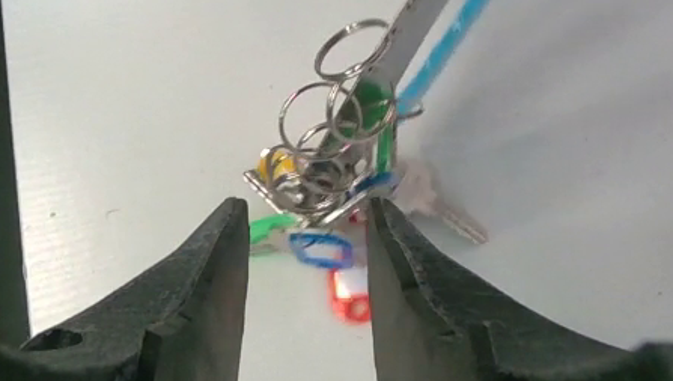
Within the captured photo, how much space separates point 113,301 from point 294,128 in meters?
0.21

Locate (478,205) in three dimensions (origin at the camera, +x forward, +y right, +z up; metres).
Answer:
(0.292, 0.063, -0.006)

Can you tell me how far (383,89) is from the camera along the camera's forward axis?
0.19 m

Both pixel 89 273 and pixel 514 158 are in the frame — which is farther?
pixel 514 158

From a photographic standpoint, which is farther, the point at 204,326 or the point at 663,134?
the point at 663,134

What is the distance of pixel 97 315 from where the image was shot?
8.3cm

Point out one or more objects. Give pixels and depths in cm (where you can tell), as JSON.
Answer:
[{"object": "green-headed key", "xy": [369, 106], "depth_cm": 19.0}, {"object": "blue-rimmed tag", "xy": [321, 250]}, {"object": "red tag", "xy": [348, 295], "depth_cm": 26.8}, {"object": "yellow-headed key", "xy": [276, 169]}]

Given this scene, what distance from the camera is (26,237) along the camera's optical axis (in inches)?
11.02

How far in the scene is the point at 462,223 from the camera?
28.9 centimetres

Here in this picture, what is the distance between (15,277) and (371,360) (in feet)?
0.52

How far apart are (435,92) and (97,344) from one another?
0.834ft

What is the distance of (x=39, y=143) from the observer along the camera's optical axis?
29.2 cm

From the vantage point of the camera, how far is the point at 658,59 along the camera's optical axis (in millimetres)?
317

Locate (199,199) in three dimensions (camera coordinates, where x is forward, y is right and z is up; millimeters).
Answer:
(288, -61, -4)

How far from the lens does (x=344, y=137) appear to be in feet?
0.62

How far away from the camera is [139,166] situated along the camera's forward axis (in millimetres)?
291

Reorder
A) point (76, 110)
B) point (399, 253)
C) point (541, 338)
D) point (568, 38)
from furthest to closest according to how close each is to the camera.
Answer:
1. point (568, 38)
2. point (76, 110)
3. point (399, 253)
4. point (541, 338)

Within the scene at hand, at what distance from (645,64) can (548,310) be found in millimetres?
133
